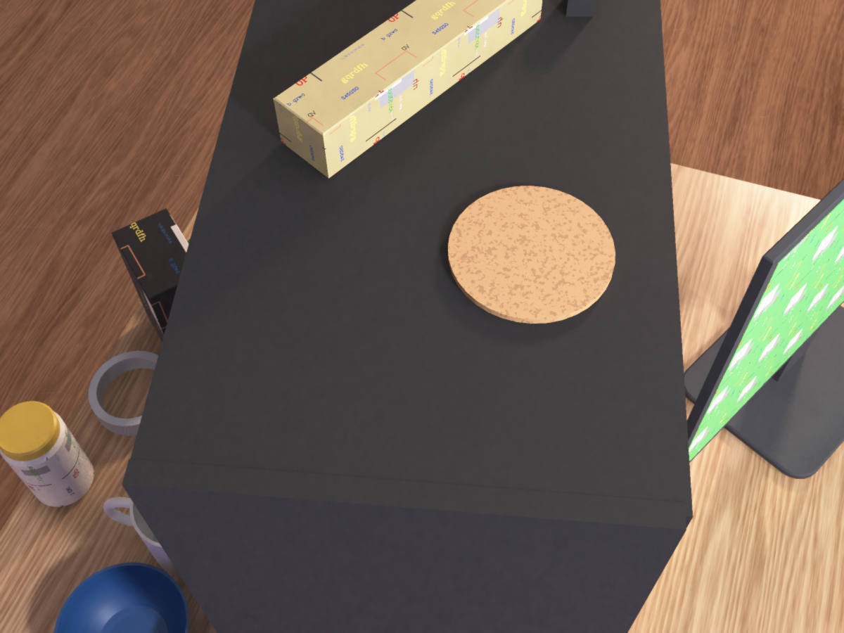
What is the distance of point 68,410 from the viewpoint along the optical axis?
206.9 cm

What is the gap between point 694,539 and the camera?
1.006 metres

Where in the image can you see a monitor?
[767, 338]

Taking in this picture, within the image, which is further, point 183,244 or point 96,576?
point 183,244

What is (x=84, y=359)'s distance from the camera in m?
2.137

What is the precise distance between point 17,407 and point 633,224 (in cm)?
65.4

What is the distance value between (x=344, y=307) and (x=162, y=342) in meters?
0.098

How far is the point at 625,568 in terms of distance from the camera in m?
0.519

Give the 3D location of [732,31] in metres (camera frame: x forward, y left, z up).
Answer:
(2.679, -0.834, 0.766)

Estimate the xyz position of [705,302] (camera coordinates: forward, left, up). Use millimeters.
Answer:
(1164, -330, 17)

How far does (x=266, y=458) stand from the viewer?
49.2 centimetres

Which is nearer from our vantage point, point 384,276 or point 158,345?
point 384,276

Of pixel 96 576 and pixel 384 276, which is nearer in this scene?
pixel 384 276

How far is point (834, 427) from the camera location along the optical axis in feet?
3.486

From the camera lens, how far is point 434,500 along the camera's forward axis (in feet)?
1.570

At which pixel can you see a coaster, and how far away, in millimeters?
(531, 254), 554 millimeters

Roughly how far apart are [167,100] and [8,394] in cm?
88.1

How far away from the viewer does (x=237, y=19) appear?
2727 mm

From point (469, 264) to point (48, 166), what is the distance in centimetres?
213.6
